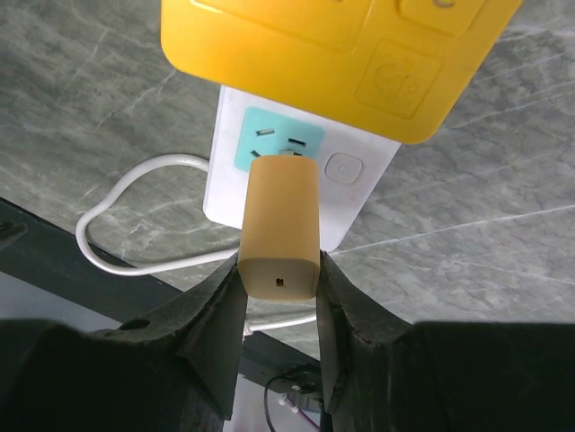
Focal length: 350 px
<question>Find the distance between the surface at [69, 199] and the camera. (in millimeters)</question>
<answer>259</answer>
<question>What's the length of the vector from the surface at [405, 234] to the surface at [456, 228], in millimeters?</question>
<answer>31</answer>
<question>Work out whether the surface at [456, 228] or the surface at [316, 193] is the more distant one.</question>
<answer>surface at [456, 228]</answer>
